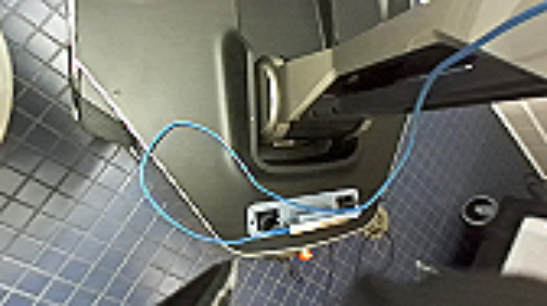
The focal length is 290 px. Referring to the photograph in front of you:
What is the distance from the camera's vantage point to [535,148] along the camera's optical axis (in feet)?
4.502

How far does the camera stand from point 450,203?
1.205 metres

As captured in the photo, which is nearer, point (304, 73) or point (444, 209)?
point (304, 73)

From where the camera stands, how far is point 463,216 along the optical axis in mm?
1201

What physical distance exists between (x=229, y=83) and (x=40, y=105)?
437 millimetres

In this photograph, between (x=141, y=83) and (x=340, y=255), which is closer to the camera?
(x=141, y=83)

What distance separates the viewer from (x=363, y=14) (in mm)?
584

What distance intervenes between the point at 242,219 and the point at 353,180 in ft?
0.730

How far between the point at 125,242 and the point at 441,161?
1150mm

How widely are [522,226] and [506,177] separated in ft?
1.536

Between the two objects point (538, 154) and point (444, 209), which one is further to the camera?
point (538, 154)

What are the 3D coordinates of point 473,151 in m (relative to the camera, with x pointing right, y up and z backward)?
(0.881, 0.041, -1.255)

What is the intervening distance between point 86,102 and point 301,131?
0.296 metres

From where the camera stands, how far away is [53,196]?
2.009ft

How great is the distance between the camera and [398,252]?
108.7cm

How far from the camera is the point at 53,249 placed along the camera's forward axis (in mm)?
618

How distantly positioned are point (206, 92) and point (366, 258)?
85.0 cm

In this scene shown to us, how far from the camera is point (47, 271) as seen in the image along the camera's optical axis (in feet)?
2.015

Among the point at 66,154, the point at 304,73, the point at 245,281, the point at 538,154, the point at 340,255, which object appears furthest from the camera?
the point at 538,154

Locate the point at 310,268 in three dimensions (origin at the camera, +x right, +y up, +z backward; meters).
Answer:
(0.129, -0.338, -0.913)

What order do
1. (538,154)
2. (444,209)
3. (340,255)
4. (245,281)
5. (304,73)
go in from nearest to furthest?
(304,73), (245,281), (340,255), (444,209), (538,154)

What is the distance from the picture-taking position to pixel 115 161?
659mm

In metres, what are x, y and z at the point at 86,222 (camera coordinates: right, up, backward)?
(-0.406, -0.138, -0.642)
